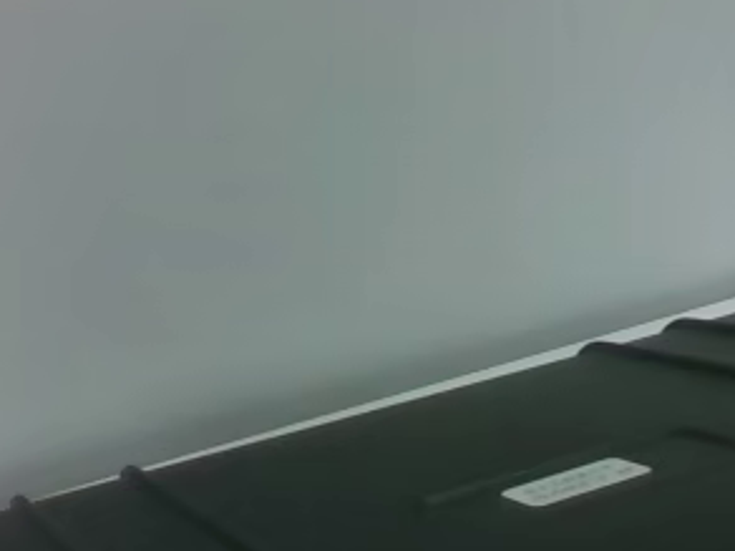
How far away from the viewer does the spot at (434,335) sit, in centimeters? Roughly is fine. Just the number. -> 58
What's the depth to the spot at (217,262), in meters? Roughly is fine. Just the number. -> 0.50
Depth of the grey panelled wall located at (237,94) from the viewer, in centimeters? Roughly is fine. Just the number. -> 46
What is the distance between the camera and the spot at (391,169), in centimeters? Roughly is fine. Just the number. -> 51
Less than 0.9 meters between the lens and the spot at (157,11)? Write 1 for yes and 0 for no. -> 1
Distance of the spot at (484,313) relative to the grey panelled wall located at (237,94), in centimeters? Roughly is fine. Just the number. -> 16
